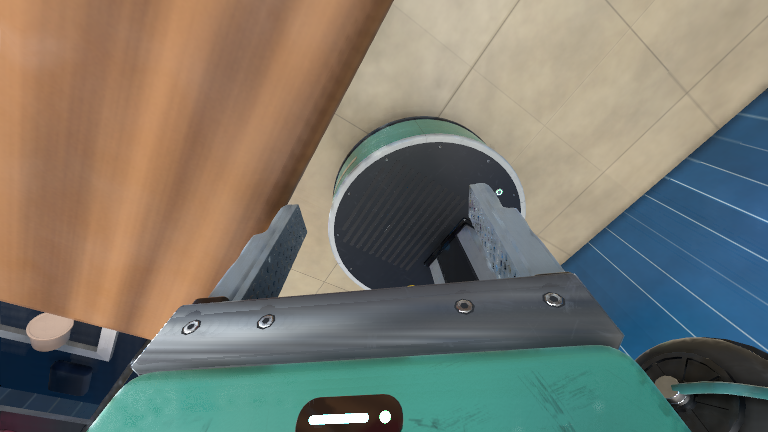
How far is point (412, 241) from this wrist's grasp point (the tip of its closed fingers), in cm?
68.9

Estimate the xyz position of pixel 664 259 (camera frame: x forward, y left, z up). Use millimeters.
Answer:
(992, -969, -150)

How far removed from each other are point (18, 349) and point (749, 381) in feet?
6.161

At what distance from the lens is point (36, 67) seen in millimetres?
123

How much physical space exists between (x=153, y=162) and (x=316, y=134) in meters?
0.084

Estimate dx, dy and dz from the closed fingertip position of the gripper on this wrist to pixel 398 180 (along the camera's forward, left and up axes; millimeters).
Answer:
(577, -38, 88)

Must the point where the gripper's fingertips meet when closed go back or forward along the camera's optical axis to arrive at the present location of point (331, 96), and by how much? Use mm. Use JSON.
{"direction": "back", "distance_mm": 24}

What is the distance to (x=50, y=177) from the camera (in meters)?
0.148

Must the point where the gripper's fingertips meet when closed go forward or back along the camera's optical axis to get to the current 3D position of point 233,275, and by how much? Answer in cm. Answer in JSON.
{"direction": "back", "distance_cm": 5.2}

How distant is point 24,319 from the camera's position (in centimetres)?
100.6

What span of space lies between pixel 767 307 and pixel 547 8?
3.253ft

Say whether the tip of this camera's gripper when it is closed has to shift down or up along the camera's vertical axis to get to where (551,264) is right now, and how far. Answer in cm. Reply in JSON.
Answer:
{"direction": "down", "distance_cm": 2.0}

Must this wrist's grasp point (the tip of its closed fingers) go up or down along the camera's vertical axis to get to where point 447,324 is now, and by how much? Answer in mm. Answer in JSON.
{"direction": "down", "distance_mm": 29}

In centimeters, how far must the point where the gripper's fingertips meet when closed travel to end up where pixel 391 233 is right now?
66.4

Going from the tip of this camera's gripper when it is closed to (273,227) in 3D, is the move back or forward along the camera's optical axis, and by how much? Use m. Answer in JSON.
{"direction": "back", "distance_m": 0.022}

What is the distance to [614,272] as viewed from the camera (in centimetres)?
110.8

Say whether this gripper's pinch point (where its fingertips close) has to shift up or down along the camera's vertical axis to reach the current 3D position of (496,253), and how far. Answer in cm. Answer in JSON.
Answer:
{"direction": "down", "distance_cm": 1.9}

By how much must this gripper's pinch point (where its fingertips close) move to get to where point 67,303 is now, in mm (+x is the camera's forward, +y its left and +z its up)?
(27, 212, -62)

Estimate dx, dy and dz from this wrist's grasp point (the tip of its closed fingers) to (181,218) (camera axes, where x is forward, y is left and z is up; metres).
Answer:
(0.000, 0.116, -0.005)

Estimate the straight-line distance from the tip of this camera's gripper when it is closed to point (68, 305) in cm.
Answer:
22.3
